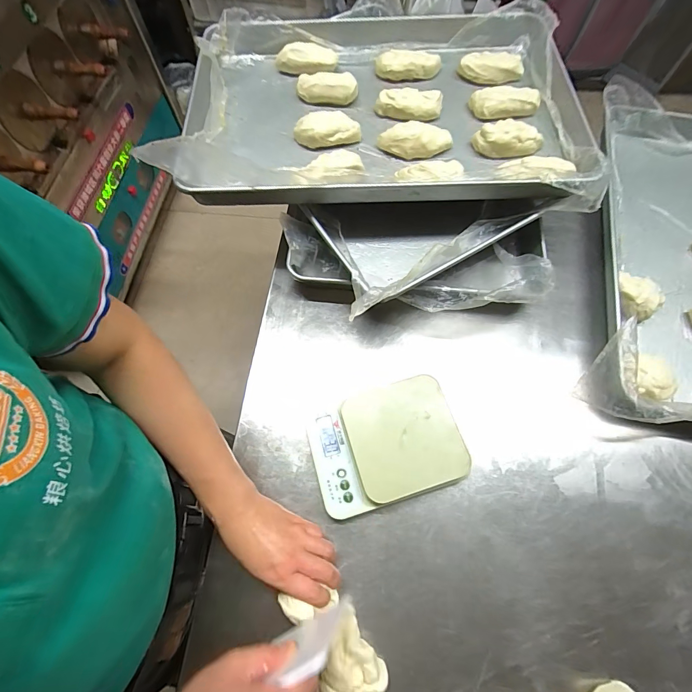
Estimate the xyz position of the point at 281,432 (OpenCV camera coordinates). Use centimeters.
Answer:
(-8.8, 11.9, 49.4)

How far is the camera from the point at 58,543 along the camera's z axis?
187 millimetres

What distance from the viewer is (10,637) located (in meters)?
0.155

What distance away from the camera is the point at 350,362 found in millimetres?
541

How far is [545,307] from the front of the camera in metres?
0.576

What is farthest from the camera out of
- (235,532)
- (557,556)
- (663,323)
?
(663,323)

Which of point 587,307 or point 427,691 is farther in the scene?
point 587,307

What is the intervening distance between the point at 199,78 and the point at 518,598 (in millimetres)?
936

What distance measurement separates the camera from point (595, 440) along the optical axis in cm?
50.6

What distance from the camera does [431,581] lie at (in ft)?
1.415

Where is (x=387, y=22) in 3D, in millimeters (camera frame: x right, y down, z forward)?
(73, -568, 631)

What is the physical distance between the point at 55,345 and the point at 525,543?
533 mm

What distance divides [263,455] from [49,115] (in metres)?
1.249

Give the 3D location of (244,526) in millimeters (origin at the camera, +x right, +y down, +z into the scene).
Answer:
(-109, 194, 386)

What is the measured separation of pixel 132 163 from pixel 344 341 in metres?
1.370

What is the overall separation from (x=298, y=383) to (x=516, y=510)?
334mm

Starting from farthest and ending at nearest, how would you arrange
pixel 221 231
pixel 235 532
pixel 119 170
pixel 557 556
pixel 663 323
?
pixel 221 231 → pixel 119 170 → pixel 663 323 → pixel 557 556 → pixel 235 532

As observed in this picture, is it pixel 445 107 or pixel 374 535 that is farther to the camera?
pixel 445 107

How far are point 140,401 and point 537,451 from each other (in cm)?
49.5

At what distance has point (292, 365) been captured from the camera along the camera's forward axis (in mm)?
538

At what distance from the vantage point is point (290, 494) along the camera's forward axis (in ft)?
1.537

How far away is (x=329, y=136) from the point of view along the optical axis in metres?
0.561

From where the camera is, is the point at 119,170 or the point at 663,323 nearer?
the point at 663,323
